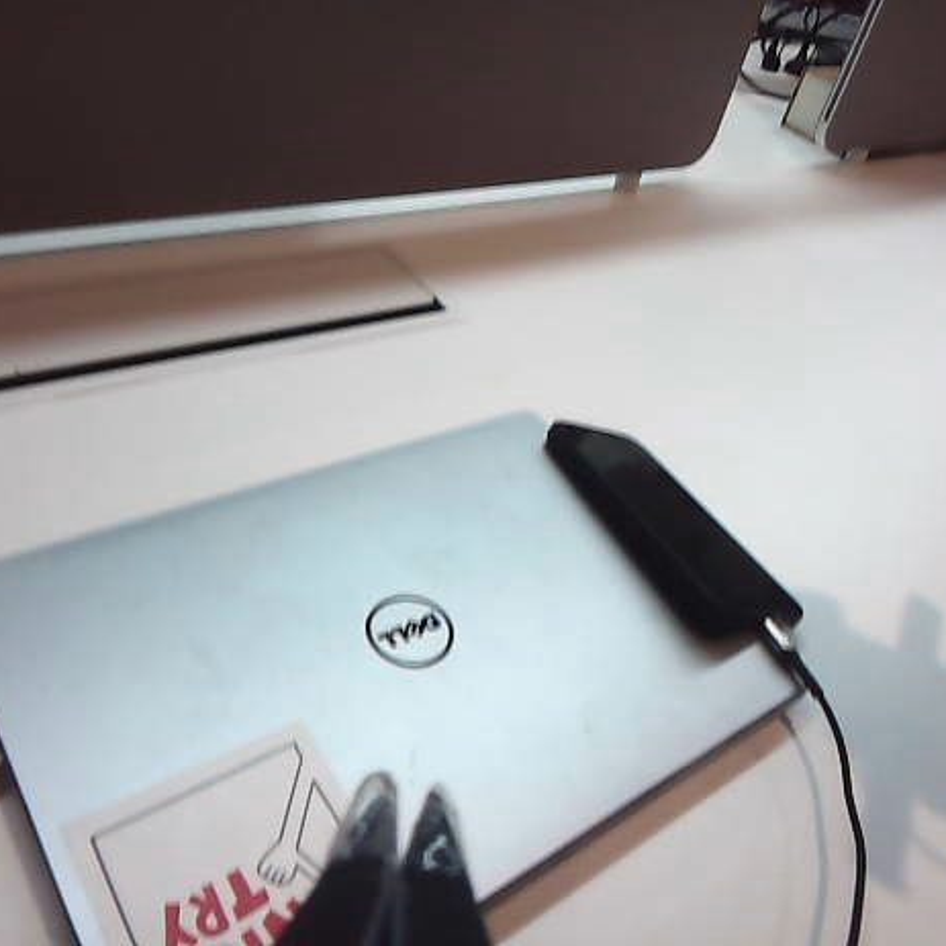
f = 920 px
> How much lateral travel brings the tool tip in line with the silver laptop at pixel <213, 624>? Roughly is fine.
left 4in
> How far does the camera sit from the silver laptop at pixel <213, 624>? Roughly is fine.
16in
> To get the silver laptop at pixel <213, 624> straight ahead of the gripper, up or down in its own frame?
down
